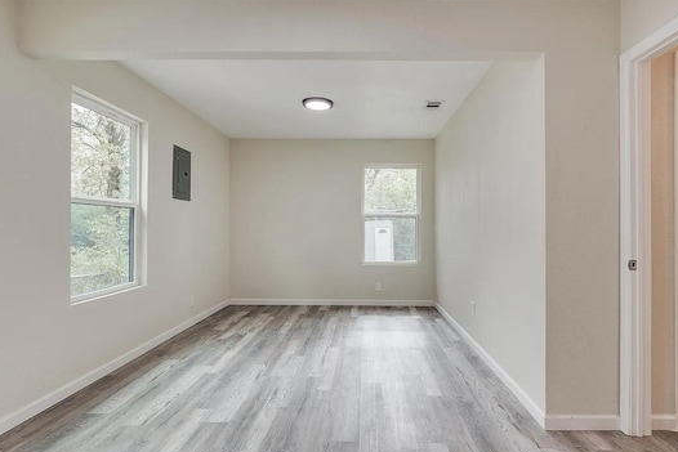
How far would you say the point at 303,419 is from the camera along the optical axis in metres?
2.40

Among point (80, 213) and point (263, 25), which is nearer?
point (263, 25)

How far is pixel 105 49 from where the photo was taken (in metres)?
2.40

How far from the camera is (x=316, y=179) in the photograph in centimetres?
607

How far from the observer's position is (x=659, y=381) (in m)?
2.14

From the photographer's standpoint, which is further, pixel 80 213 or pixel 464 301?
pixel 464 301

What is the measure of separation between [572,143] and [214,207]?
4.49 metres

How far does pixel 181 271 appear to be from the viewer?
14.9 feet

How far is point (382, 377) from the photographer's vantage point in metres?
3.06

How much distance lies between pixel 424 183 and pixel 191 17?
4.18 m

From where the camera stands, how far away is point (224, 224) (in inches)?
234

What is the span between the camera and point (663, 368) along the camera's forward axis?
7.03 feet

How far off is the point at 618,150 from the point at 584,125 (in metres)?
0.23

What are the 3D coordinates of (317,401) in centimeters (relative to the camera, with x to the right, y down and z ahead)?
(-13, 116, 266)

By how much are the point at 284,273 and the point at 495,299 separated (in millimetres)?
3611

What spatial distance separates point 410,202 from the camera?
19.8 feet

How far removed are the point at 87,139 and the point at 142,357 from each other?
6.18ft

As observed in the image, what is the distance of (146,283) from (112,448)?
6.26ft

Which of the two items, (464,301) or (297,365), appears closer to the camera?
(297,365)

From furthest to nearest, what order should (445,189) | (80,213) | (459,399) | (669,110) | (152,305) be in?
(445,189) > (152,305) > (80,213) > (459,399) > (669,110)

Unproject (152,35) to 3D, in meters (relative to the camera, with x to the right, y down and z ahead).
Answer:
(-1.05, -1.08, 2.37)

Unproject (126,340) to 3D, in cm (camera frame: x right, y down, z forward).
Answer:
(-179, 98, 353)

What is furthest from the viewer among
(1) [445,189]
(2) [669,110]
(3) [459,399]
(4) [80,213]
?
(1) [445,189]
